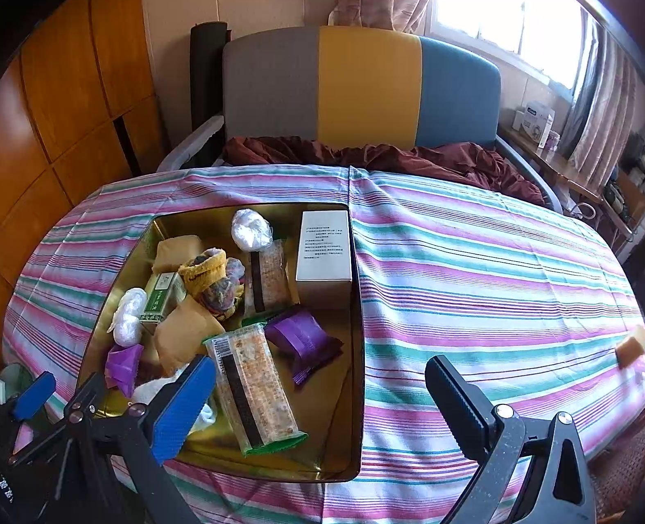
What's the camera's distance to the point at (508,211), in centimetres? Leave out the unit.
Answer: 41.8
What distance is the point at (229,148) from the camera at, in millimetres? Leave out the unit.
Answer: 516
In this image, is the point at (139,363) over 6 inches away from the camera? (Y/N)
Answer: Y
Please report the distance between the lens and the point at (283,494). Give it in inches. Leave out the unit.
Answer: 5.4
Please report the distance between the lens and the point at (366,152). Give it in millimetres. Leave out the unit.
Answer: 485
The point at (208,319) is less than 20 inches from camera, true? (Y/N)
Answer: Y
